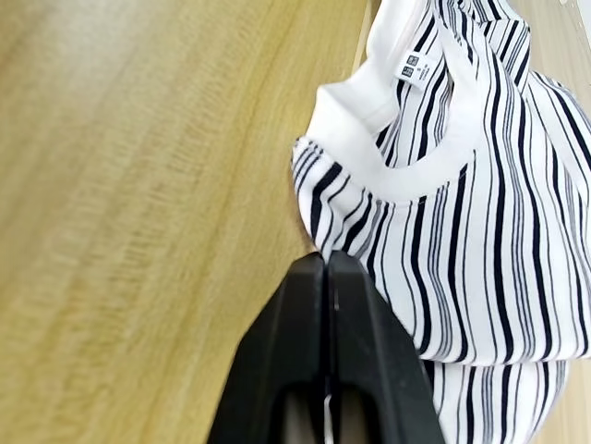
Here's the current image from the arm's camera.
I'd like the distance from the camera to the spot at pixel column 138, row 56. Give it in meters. About 0.083 meters.
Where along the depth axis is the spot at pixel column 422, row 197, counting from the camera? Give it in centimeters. I'd estimate 14.1 centimeters.
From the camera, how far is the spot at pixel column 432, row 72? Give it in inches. The spot at pixel column 432, row 72 sits about 7.0 inches away.
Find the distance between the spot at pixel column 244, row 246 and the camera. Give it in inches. Looks like 3.7 inches.
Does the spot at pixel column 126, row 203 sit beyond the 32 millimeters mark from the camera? yes
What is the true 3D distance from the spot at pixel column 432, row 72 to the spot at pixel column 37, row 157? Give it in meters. Looks like 0.203 meters.
